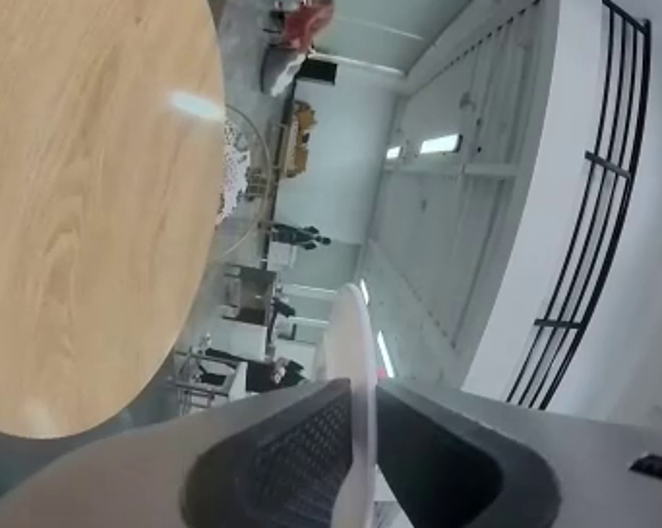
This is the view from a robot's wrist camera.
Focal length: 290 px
- Which is more close to camera, the point at (179, 151) or the point at (556, 347)?
- The point at (179, 151)
- The point at (446, 194) to the point at (628, 318), how far? A rough figure will do. Spell it out.
- Nine feet
- Taking depth into account, what's the distance between the point at (606, 113) and the point at (556, 347)? A rough figure will do. Spell it out.
- Seven feet
